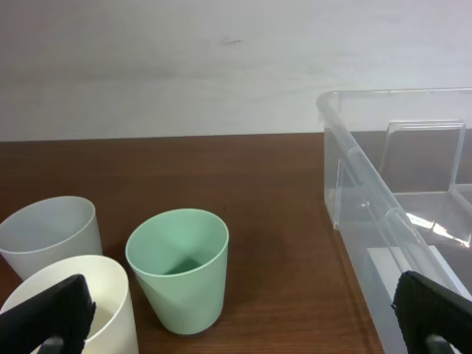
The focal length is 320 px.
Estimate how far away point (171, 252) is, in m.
0.290
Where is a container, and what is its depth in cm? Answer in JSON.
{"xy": [443, 161], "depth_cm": 40.7}
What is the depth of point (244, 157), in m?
0.544
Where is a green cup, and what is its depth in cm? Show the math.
Position in the image: (177, 246)
Edges: (171, 331), (179, 209)
Span in pixels = √((179 - 171)² + (331 - 209)²) = 122 px
Real span ≈ 10.0 cm
Depth = focal length · real span / span in pixels = 320 · 10.0 / 122 = 26.2 cm
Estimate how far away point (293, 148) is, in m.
0.567
